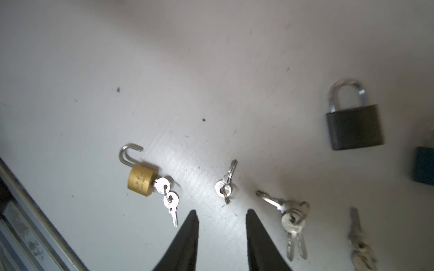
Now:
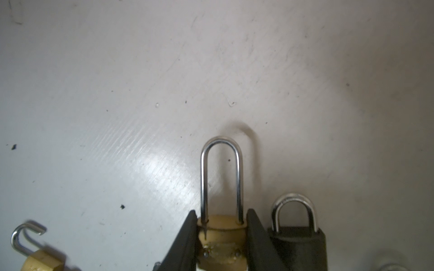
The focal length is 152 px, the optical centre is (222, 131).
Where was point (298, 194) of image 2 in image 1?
[349, 83]
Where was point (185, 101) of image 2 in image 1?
[249, 30]
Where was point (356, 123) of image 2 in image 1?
[391, 20]
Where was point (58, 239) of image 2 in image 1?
[152, 154]
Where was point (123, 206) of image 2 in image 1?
[203, 119]
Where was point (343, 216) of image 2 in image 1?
[390, 95]
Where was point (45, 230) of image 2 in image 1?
[142, 148]
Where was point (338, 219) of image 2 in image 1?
[387, 98]
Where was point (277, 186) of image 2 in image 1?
[330, 80]
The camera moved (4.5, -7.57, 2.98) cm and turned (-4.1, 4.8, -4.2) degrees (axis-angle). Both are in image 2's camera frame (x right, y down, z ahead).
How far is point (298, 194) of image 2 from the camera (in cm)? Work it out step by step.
Match in image 1: (349, 83)
Lens distortion: small, but non-square pixels can throw off triangulation
Depth ≈ 9.8 cm
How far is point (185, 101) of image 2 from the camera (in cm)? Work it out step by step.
Match in image 1: (249, 30)
Lens distortion: small, but non-square pixels can throw off triangulation
Depth ≈ 10.4 cm
